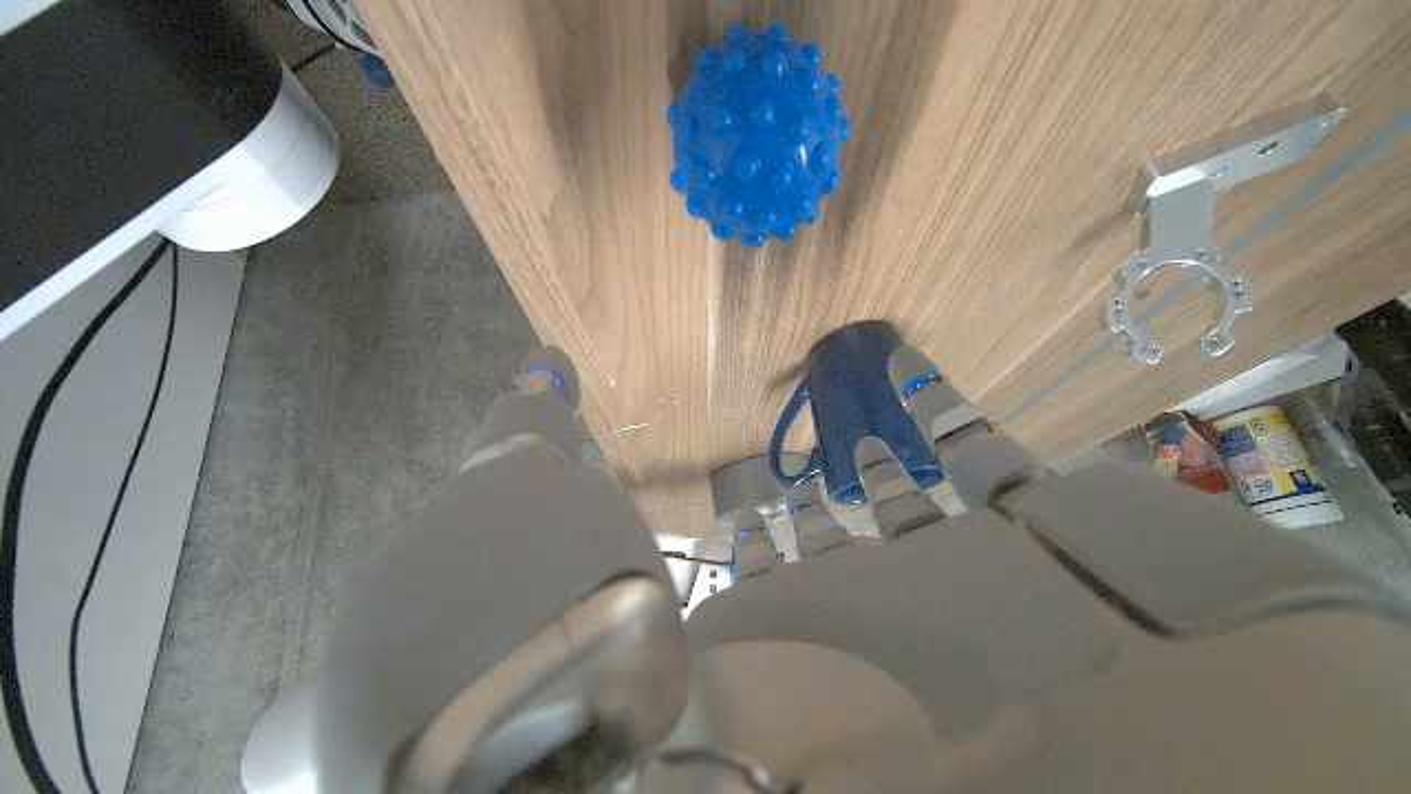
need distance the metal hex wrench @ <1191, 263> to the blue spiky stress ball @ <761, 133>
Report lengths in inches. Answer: 9.9 in.
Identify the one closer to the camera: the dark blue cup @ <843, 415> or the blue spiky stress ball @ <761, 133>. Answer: The blue spiky stress ball.
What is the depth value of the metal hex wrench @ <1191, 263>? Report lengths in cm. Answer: 24.9 cm.
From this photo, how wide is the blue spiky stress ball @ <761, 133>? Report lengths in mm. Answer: 57 mm.
